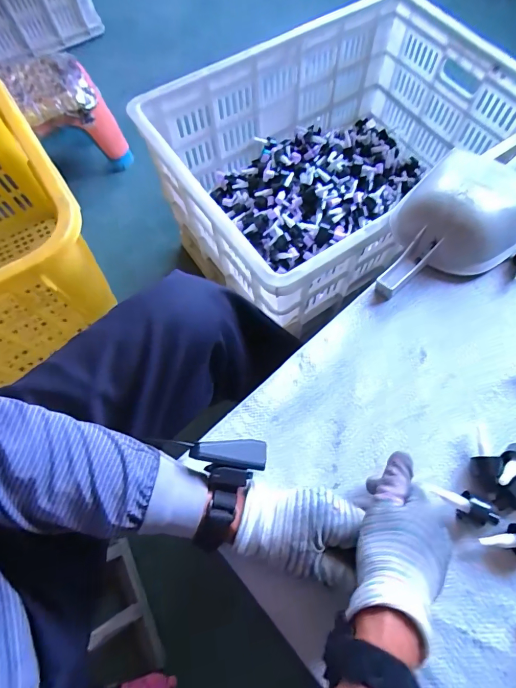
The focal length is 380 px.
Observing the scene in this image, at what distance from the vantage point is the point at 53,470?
0.322 meters

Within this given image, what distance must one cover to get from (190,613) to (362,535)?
26.16 inches

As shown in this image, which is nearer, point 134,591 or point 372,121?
point 134,591

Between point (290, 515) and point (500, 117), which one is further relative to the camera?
point (500, 117)

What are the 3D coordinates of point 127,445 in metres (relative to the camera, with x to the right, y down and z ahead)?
(-0.119, 0.093, 0.362)

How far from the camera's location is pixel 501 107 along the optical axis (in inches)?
29.35

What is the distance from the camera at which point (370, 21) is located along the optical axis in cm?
80.3

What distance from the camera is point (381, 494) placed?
13.14 inches

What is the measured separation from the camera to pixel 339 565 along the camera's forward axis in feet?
1.125

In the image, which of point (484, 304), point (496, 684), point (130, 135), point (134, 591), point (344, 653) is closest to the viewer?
point (344, 653)

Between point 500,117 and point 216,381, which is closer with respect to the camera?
point 216,381

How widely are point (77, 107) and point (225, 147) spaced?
0.427 meters

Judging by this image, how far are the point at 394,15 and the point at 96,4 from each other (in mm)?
1542

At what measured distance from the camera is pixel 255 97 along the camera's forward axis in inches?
33.21

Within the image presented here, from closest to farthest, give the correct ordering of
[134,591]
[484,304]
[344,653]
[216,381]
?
1. [344,653]
2. [484,304]
3. [216,381]
4. [134,591]

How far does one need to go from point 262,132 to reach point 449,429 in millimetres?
845

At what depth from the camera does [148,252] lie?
1124mm

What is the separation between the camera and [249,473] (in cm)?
36.9

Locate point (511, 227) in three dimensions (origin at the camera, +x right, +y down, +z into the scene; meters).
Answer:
(0.346, -0.160, 0.487)

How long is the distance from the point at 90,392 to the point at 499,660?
0.468 metres

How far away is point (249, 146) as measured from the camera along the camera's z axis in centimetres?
91.9

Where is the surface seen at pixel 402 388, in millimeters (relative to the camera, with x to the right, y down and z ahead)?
(177, 54, 452)

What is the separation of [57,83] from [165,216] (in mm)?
407
